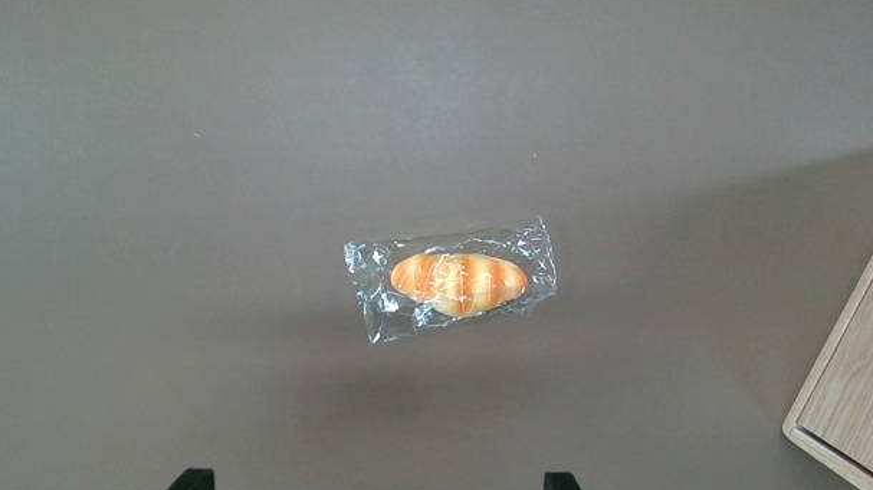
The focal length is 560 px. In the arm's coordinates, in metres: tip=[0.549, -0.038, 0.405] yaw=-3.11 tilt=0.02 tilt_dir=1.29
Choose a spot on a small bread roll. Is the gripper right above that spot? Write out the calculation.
Small bread roll: pixel (459, 282)
Spot straight below the gripper: (404, 255)
Gap right in the picture ≈ 0.050 m
Gap up in the picture ≈ -0.022 m
Picture right, in the arm's axes = (cos(yaw), sin(yaw)) = (cos(-3.11), sin(-3.11)) = (-1.000, -0.032)
Picture up, in the arm's axes = (-sin(yaw), cos(yaw)) = (0.032, -1.000)
Move = gap right × picture right + gap up × picture up = 0.050 × (-1.000, -0.032) + (-0.022) × (0.032, -1.000) = (-0.051, 0.020) m
New position = tip + move = (0.549, -0.038) + (-0.051, 0.020) = (0.498, -0.018) m
Length of the move = √((-0.051)² + 0.020²) = 0.055 m
Lined up (within 0.02 m)? 0.055 ≥ 0.02, so no
